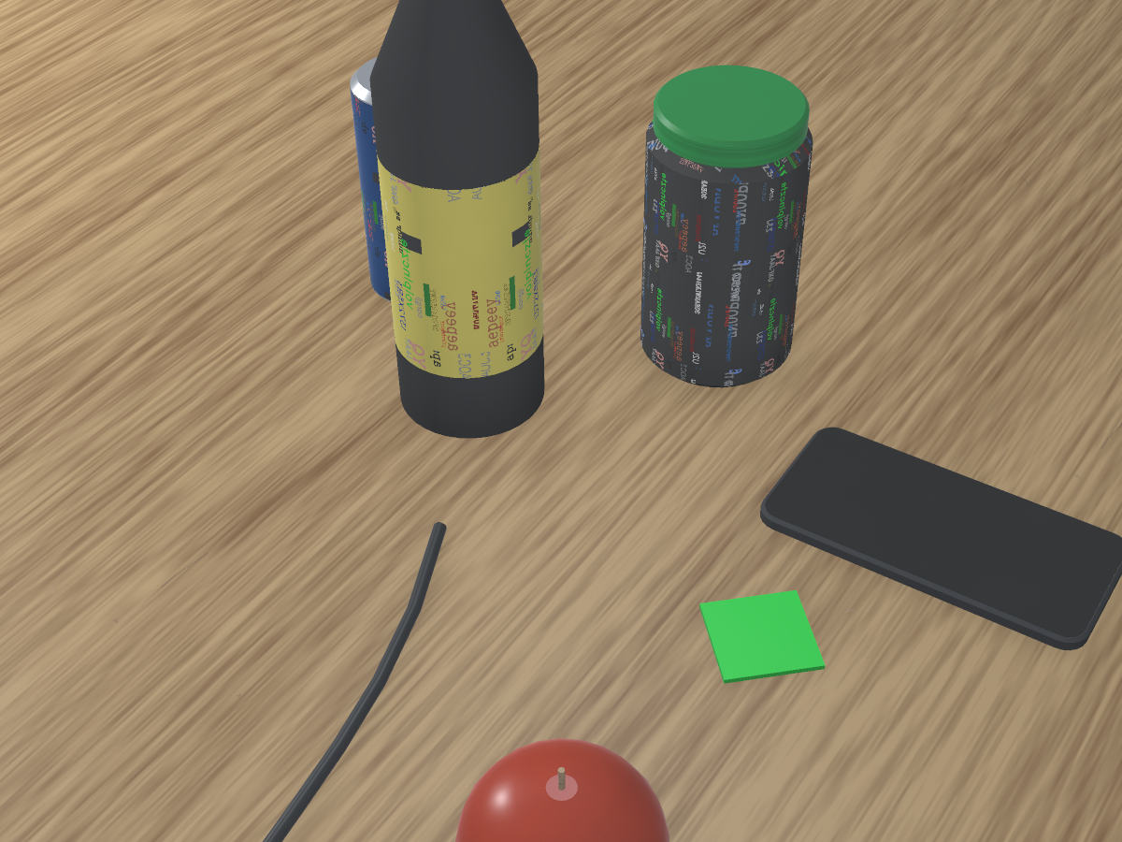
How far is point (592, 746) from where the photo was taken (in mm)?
615

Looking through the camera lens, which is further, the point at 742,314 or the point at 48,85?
the point at 48,85

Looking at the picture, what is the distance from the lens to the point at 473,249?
76.4cm

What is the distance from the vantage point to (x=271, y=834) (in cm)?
65.5

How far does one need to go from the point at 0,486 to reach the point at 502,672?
11.01 inches

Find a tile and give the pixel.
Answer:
(761, 636)

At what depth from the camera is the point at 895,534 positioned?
2.542ft

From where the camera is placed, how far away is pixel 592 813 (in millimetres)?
584

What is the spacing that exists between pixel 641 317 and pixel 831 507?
0.16 metres

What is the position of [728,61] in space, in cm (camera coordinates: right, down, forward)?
(11.5, -24.6, 112.8)

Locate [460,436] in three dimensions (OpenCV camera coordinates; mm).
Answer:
(-51, 8, 840)

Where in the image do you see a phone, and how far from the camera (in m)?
(948,536), 0.774 m

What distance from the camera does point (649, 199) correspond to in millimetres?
818

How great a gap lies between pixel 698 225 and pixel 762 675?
220 mm

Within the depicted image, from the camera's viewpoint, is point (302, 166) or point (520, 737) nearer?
point (520, 737)

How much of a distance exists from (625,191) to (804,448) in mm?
256

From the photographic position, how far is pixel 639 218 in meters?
0.99

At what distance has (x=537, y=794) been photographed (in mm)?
589

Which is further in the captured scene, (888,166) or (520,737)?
(888,166)
